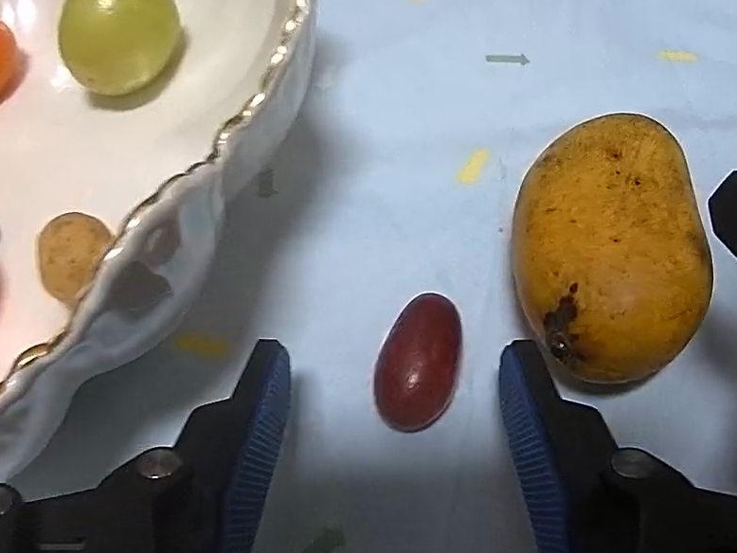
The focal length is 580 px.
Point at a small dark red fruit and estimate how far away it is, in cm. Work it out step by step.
Location: (419, 355)
Edges: (407, 431), (427, 294)
Apparent size = sqrt((427 - 407)^2 + (431 - 294)^2) = 138 px
Physical size ≈ 3.3 cm
Depth = focal length * physical size / apparent size = 580 * 3.3 / 138 = 13.9 cm
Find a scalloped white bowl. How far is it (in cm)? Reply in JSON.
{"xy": [56, 154], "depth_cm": 19.4}
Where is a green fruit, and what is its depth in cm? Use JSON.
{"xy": [118, 22], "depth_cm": 17.9}
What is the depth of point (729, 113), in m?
0.173
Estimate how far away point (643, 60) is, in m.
0.195
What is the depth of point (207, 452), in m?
0.084
